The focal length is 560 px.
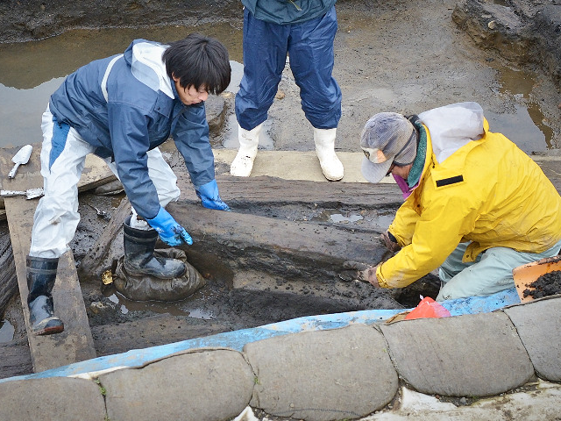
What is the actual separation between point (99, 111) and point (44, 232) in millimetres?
671

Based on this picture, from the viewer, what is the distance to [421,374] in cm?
217

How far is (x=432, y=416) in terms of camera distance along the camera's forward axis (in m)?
2.12

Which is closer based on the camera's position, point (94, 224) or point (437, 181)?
point (437, 181)

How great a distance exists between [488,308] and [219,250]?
1529mm

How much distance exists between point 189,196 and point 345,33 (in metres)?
3.94

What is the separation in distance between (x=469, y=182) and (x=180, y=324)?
5.60 ft

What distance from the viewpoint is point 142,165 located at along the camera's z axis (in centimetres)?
278

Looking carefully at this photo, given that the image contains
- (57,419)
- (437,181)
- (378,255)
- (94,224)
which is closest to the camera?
(57,419)

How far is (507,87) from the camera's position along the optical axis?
5.91 m

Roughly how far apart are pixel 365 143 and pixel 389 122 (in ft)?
0.45

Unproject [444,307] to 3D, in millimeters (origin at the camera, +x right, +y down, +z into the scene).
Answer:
(811, 478, 2785)

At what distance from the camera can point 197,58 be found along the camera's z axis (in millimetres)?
2541

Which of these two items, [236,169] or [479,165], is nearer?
[479,165]

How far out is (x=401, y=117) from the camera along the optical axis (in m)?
2.48

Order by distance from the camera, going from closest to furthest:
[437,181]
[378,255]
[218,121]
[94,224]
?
[437,181] < [378,255] < [94,224] < [218,121]

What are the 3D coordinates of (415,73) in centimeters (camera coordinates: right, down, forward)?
(146, -149, 611)

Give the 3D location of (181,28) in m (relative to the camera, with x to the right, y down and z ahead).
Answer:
(-1.21, -2.21, 6.81)

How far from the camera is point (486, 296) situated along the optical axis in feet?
9.42

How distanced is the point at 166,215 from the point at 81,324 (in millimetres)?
724

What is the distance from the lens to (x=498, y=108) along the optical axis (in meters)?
5.62

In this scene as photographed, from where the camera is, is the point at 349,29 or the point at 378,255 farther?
the point at 349,29

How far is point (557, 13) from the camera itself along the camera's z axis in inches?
235
